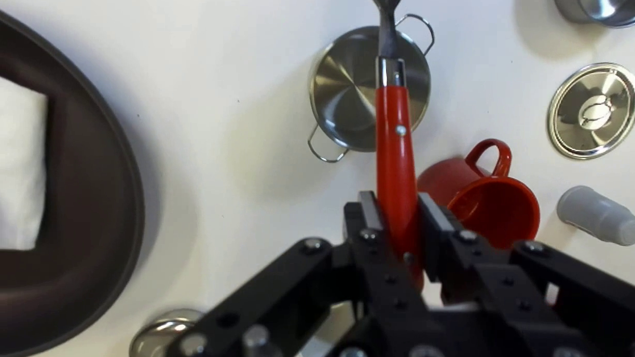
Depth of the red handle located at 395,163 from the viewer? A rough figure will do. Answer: about 160 millimetres
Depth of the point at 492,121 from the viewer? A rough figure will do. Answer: about 380 millimetres
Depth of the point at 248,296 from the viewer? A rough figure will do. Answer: about 99 millimetres
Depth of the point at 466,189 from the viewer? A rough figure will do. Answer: about 313 millimetres
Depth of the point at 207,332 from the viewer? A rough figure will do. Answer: about 87 millimetres
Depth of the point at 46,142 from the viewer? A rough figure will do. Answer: about 346 millimetres
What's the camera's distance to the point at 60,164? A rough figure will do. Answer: about 353 millimetres
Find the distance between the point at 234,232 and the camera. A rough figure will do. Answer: about 392 millimetres
